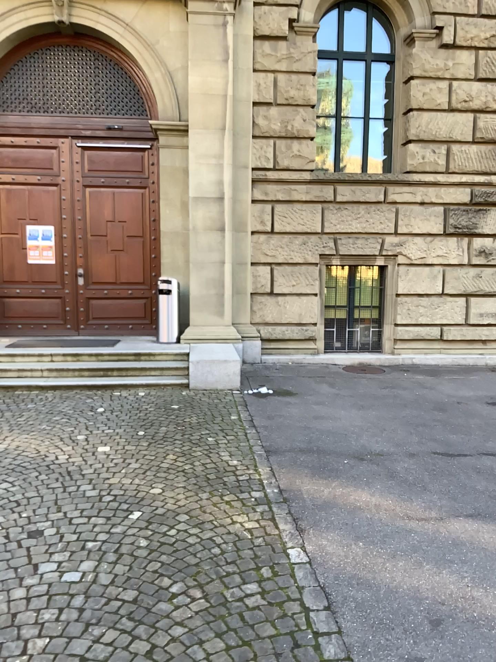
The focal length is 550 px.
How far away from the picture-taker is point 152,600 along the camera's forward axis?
2748mm

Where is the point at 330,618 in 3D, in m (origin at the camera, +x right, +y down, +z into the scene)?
(0.40, 1.40, 2.62)

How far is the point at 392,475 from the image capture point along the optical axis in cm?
436

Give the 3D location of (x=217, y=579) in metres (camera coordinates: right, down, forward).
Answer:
(-0.16, 1.36, 2.93)

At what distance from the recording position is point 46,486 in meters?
4.07

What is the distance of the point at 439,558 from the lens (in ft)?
10.3

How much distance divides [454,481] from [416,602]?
1695 millimetres

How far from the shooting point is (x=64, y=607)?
8.85 ft

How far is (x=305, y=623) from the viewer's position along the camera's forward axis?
2578 millimetres

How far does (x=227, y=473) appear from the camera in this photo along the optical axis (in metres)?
4.39

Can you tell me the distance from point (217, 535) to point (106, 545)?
26.2 inches

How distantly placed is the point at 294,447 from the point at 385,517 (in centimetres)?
143

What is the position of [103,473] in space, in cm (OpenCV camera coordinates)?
(-113, 117, 432)

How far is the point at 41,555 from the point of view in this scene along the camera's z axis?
3143 millimetres

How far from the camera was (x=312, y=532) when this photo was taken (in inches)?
135
